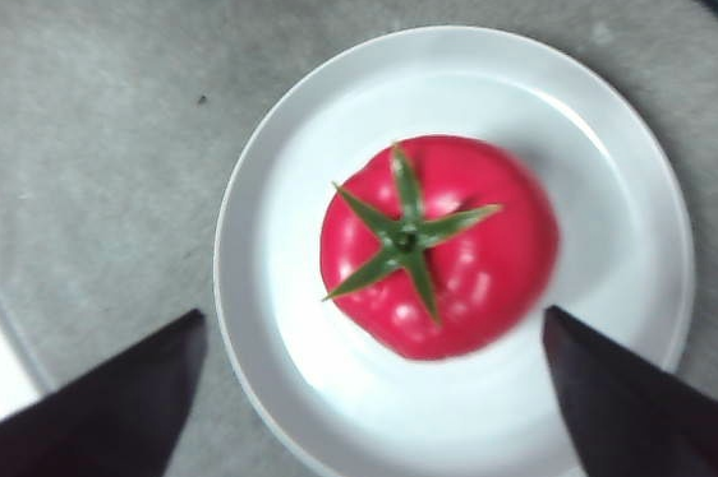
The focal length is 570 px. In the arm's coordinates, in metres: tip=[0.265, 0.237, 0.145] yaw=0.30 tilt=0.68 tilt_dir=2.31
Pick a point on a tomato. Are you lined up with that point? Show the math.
Tomato: pixel (437, 245)
Spot straight below the gripper: (440, 327)
Gap right in the picture ≈ 0.001 m
Gap up in the picture ≈ 0.025 m
Picture right, in the arm's axes = (cos(yaw), sin(yaw)) = (cos(0.30), sin(0.30)) = (0.955, 0.296)
Picture up, in the arm's axes = (-sin(yaw), cos(yaw)) = (-0.296, 0.955)
Move = gap right × picture right + gap up × picture up = 0.001 × (0.955, 0.296) + 0.025 × (-0.296, 0.955) = (-0.006, 0.024) m
Target = tip + move = (0.265, 0.237) + (-0.006, 0.024) = (0.259, 0.261) m
Length of the move = √((-0.006)² + 0.024²) = 0.025 m
Lined up (within 0.02 m)? 0.025 ≥ 0.02, so no
